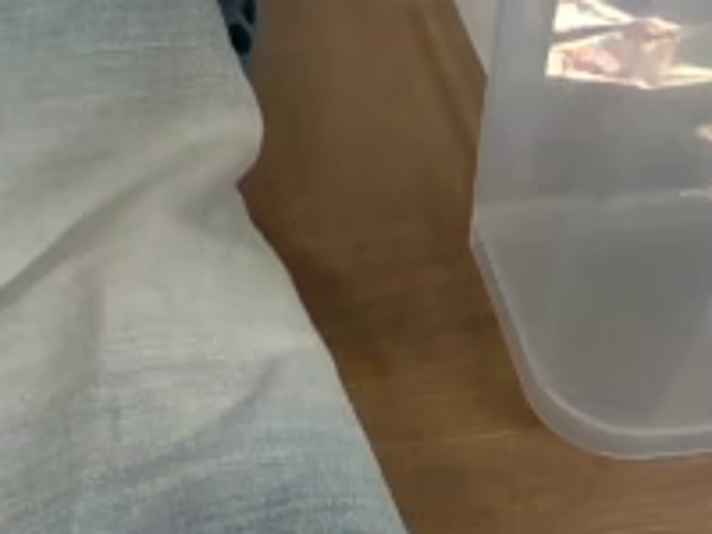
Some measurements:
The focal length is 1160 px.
Of pixel (x=610, y=532) and pixel (x=354, y=48), the camera is farther from pixel (x=354, y=48).
The distance separating pixel (x=667, y=396) and pixel (x=496, y=297) is roughly 4.8cm.
By my estimate, pixel (x=496, y=297) is 27.9cm from the camera.
From the viewpoint of this photo, pixel (x=108, y=297) is 22.8cm away.
Straight-line distance, pixel (x=610, y=532) to pixel (x=140, y=357): 10.1cm.
Measured from the camera, pixel (x=8, y=485) is 20.2cm away.
